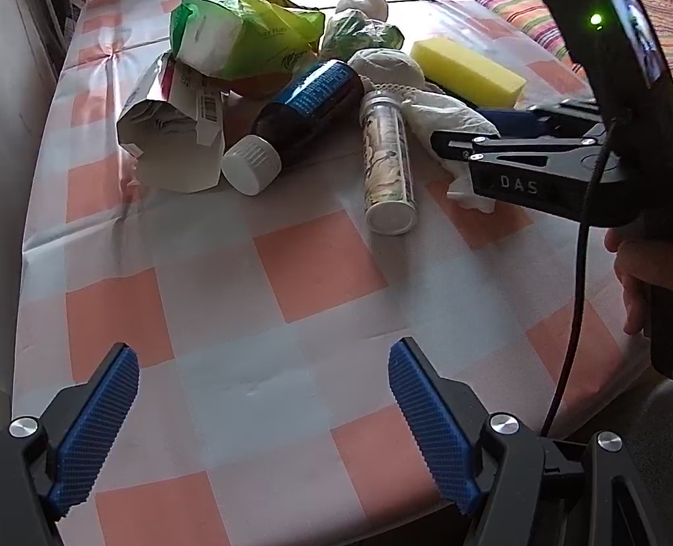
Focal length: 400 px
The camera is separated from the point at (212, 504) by 14.4 cm.
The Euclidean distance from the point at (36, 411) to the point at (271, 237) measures 15.8 cm.
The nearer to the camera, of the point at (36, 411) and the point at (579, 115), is the point at (36, 411).
